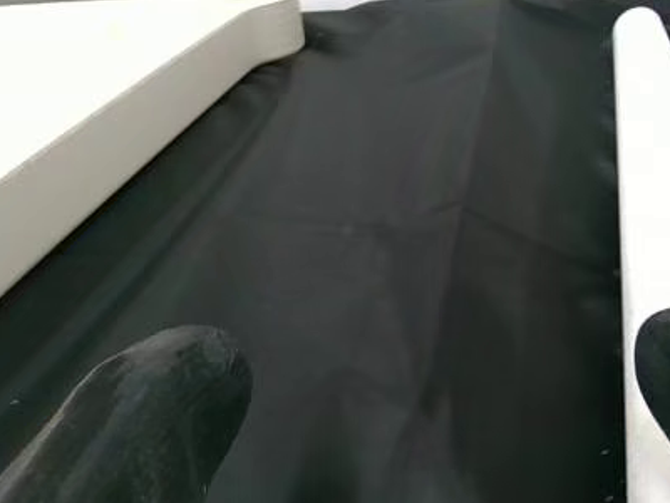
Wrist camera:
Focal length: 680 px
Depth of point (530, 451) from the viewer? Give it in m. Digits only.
0.142
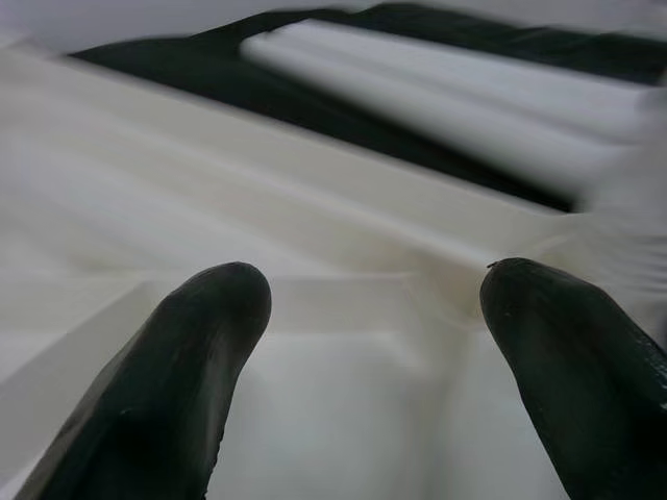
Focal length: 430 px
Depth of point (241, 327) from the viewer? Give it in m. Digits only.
0.084
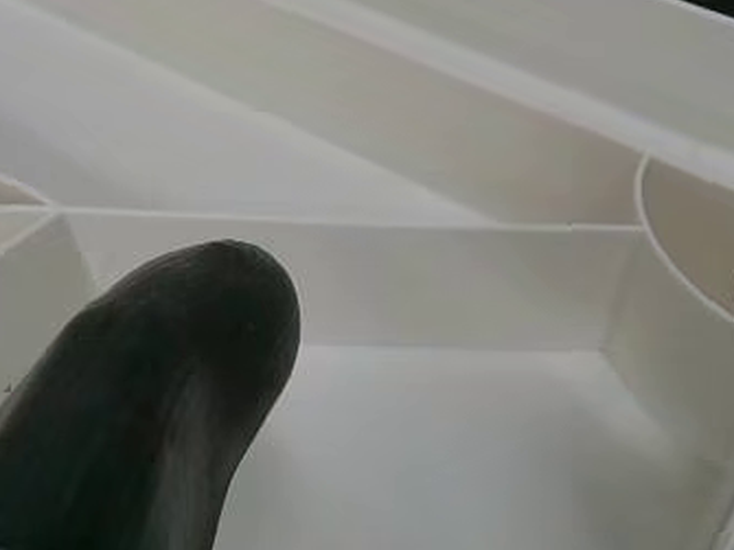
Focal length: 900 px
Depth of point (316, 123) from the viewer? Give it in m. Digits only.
0.213
